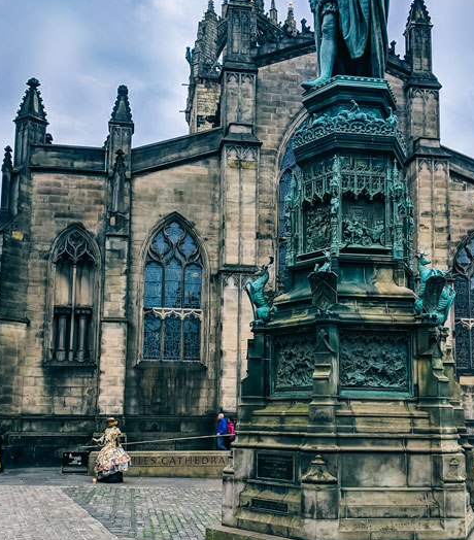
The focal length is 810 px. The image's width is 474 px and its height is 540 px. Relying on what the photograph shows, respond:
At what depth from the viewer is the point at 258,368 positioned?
954 cm

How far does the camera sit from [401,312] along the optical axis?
29.3ft

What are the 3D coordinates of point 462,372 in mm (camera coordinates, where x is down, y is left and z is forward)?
(3723, -8190, 29589)

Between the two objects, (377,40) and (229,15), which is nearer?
(377,40)

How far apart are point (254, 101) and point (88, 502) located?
16720 millimetres

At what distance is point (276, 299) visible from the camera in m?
9.91

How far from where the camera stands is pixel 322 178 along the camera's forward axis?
9.44 metres

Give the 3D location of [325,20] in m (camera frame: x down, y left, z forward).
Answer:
(-3.13, -1.10, 10.05)

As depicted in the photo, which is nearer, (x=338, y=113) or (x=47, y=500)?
(x=338, y=113)

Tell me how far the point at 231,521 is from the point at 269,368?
5.73ft

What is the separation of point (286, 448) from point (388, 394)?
1228 mm

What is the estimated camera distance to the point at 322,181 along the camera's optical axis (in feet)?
31.0

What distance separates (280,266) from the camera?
28.8 m

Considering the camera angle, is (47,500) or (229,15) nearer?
(47,500)

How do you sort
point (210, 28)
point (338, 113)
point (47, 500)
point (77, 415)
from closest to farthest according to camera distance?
point (338, 113), point (47, 500), point (77, 415), point (210, 28)

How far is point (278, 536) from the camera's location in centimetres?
836

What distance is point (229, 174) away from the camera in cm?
2811

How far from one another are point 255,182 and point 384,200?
18958 millimetres

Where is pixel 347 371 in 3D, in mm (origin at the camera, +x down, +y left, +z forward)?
(1081, -1182, 8690)

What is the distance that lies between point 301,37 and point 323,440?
24.3 meters

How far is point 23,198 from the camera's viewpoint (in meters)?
27.8

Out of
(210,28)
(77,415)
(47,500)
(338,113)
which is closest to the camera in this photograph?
(338,113)

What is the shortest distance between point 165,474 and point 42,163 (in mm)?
11964
